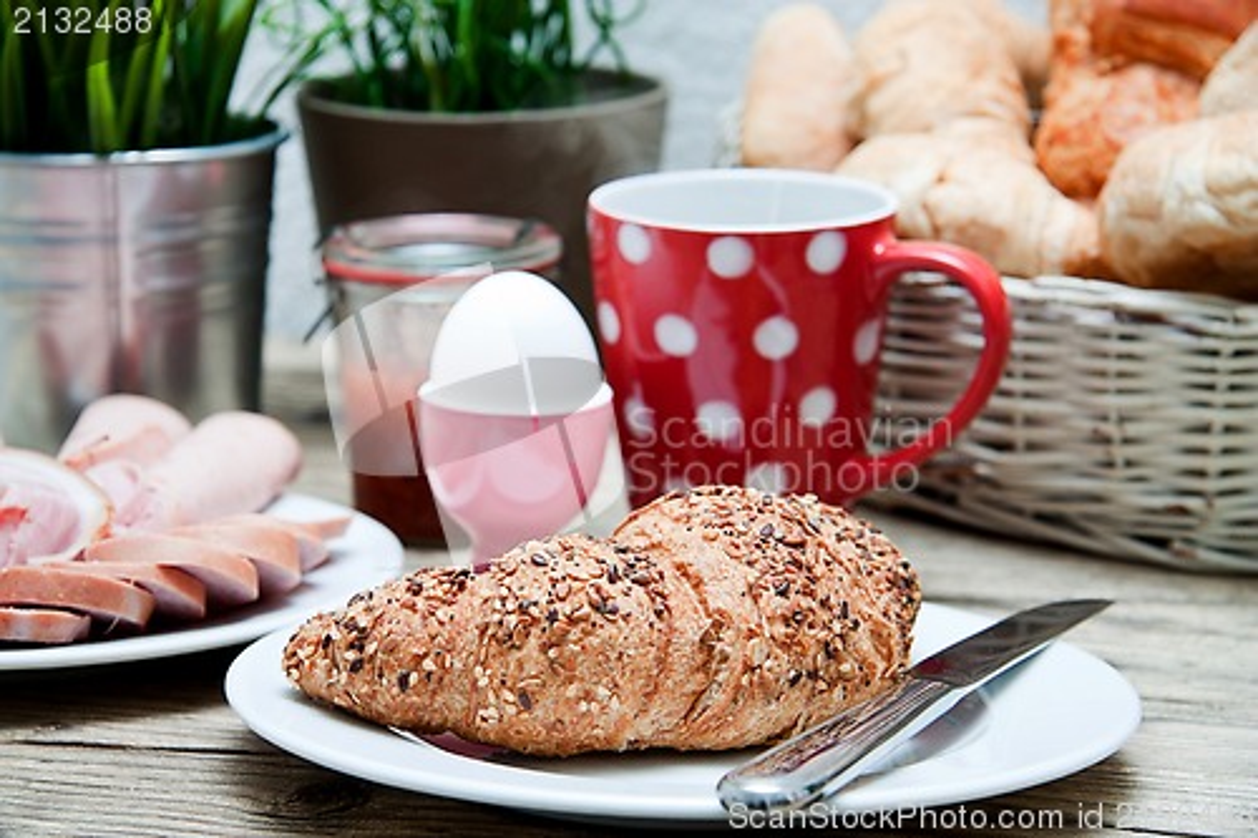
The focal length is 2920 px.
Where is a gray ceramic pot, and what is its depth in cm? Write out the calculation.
Pixel: (484, 159)
Edges: (308, 162), (657, 157)
Size in the image = √((657 - 308)² + (162 - 157)²) = 349 px
True size ≈ 11.8 cm
Distance = focal length · true size / size in the image = 2920 · 11.8 / 349 = 98.7 cm
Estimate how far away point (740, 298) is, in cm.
83.7
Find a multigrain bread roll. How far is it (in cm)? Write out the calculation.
Pixel: (632, 630)
Edges: (285, 670), (919, 600)
Size in the image = √((919 - 285)² + (670 - 600)²) = 638 px
True size ≈ 14.8 cm
Distance = focal length · true size / size in the image = 2920 · 14.8 / 638 = 67.7 cm
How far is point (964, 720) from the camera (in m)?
0.697
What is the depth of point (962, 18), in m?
0.978
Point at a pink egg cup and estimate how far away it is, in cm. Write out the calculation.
Pixel: (512, 469)
Edges: (428, 476), (602, 459)
Size in the image = √((602 - 428)² + (476 - 459)²) = 175 px
True size ≈ 4.9 cm
Distance = focal length · true size / size in the image = 2920 · 4.9 / 175 = 81.8 cm
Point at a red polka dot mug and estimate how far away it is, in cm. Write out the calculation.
Pixel: (766, 330)
Edges: (595, 270), (982, 401)
Size in the image = √((982 - 595)² + (401 - 270)²) = 409 px
True size ≈ 11.9 cm
Distance = focal length · true size / size in the image = 2920 · 11.9 / 409 = 85.0 cm
